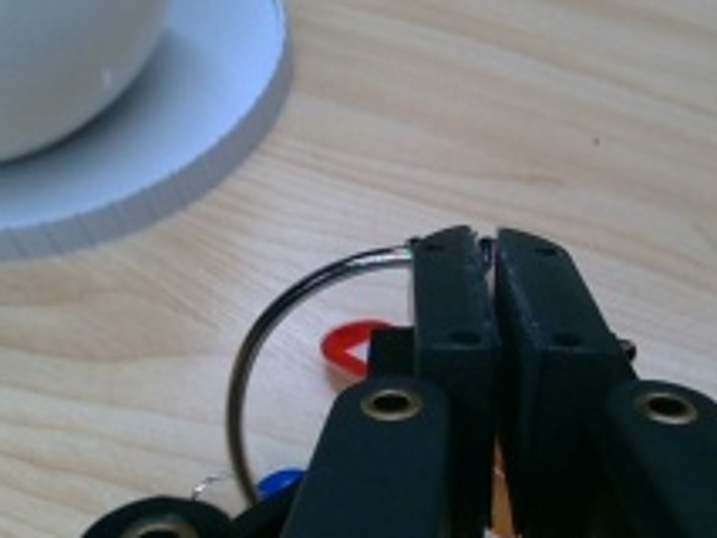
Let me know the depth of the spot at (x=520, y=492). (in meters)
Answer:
I'd say 0.081 m.
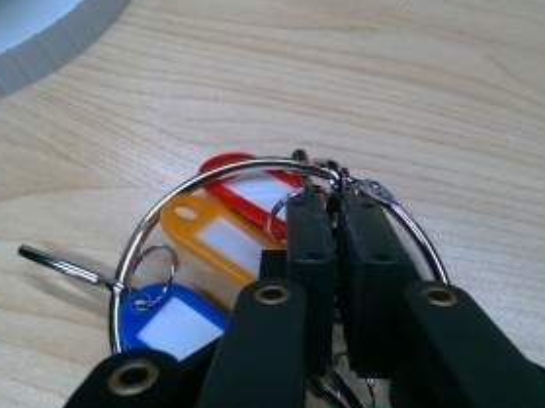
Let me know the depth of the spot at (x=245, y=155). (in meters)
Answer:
I'd say 0.140 m.
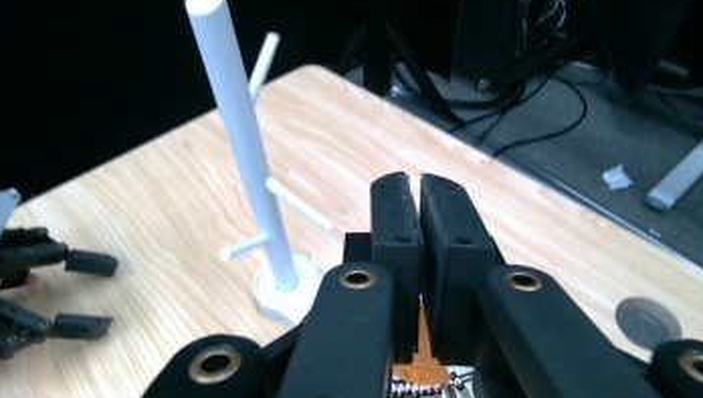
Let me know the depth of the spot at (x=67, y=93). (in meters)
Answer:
I'd say 0.957 m.
